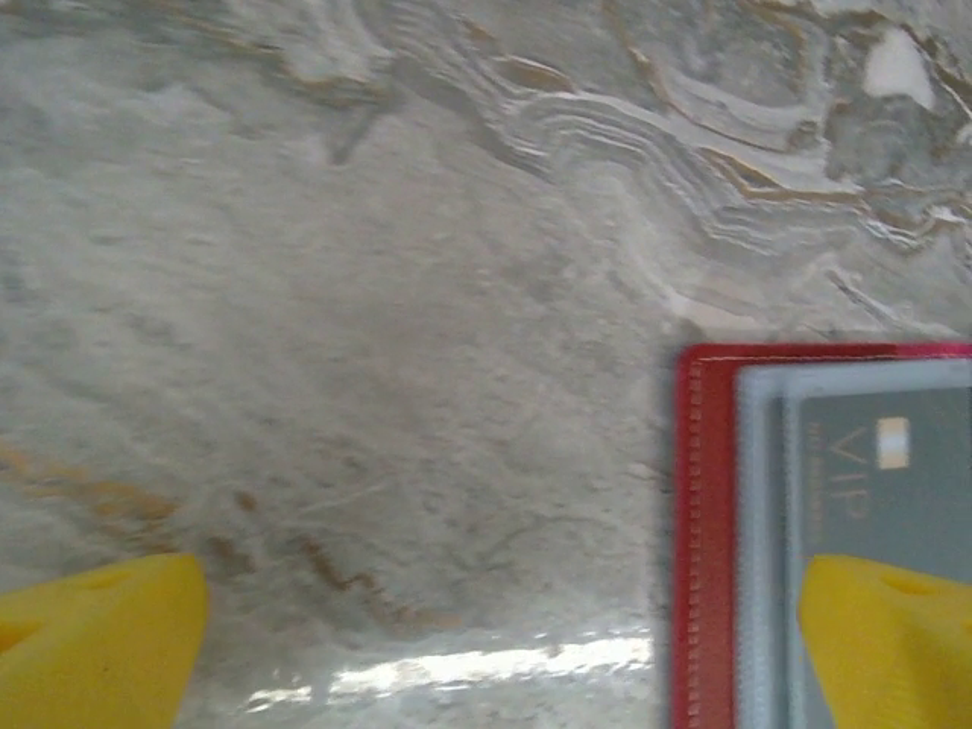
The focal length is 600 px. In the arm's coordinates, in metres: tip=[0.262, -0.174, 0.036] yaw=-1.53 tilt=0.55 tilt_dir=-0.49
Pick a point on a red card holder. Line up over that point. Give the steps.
Red card holder: at (703, 591)
Spot straight below the gripper: (466, 549)
Error right in the image ≈ 0.053 m
Error up in the image ≈ -0.013 m
Image right, in the arm's axes = (cos(yaw), sin(yaw)) = (cos(-1.53), sin(-1.53)) = (0.041, -0.999)
Image up, in the arm's axes = (-sin(yaw), cos(yaw)) = (0.999, 0.041)
Move = error right * image right + error up * image up = 0.053 * (0.041, -0.999) + (-0.013) * (0.999, 0.041) = (-0.011, -0.053) m
New position = tip + move = (0.262, -0.174) + (-0.011, -0.053) = (0.251, -0.227) m
Distance to move = sqrt((-0.011)^2 + (-0.053)^2) = 0.054 m
Lined up already (within 0.02 m)? 0.054 >= 0.02, so no
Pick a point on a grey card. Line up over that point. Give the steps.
Grey card: at (878, 432)
Spot straight below the gripper: (466, 549)
Error right in the image ≈ 0.091 m
Error up in the image ≈ 0.021 m
Image right, in the arm's axes = (cos(yaw), sin(yaw)) = (cos(-1.53), sin(-1.53)) = (0.041, -0.999)
Image up, in the arm's axes = (-sin(yaw), cos(yaw)) = (0.999, 0.041)
Move = error right * image right + error up * image up = 0.091 * (0.041, -0.999) + 0.021 * (0.999, 0.041) = (0.025, -0.090) m
New position = tip + move = (0.262, -0.174) + (0.025, -0.090) = (0.287, -0.264) m
Distance to move = sqrt(0.025^2 + (-0.090)^2) = 0.093 m
Lined up already (within 0.02 m)? 0.093 >= 0.02, so no
